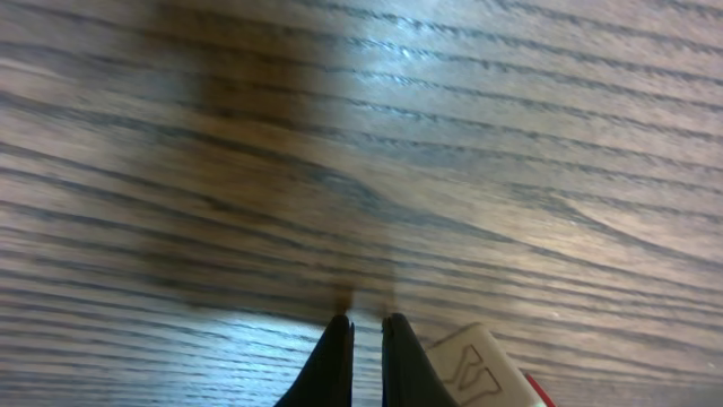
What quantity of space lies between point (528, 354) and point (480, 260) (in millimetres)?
41

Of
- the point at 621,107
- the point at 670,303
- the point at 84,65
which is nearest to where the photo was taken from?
the point at 84,65

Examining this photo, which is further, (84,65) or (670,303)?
(670,303)

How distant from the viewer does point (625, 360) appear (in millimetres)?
126

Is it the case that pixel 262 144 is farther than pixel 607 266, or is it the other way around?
pixel 607 266

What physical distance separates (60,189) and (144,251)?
0.021m

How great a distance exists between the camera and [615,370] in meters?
0.127

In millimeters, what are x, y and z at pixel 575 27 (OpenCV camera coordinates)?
(51, -42, 87)

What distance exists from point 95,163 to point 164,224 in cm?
1.9

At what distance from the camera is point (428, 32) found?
0.081m

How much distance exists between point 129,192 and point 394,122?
0.061 meters

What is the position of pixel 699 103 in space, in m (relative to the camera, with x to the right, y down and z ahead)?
(0.092, -0.028, 0.099)

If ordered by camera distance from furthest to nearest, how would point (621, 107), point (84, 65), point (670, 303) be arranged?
point (670, 303), point (621, 107), point (84, 65)

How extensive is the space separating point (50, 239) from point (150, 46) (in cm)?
4.8

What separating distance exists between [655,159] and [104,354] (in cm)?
15.6

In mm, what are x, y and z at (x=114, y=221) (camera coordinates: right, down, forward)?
(-55, 4, 81)

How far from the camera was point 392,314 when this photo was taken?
95 millimetres

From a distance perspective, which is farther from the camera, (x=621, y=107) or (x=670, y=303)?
(x=670, y=303)

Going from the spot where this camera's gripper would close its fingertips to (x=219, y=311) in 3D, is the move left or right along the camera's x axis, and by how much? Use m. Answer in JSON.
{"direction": "left", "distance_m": 0.035}

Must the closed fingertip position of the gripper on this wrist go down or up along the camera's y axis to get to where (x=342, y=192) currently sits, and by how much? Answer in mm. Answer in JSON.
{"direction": "up", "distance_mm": 37}

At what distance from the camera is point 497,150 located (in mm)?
93

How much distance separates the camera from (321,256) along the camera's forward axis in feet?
0.306

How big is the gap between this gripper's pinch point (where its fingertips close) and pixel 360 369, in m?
0.018

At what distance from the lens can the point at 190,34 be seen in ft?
0.239

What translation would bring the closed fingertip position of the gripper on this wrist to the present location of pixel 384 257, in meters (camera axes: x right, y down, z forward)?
(0.007, -0.020, 0.001)

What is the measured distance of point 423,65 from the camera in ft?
0.272

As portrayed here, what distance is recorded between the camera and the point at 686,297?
0.122 metres
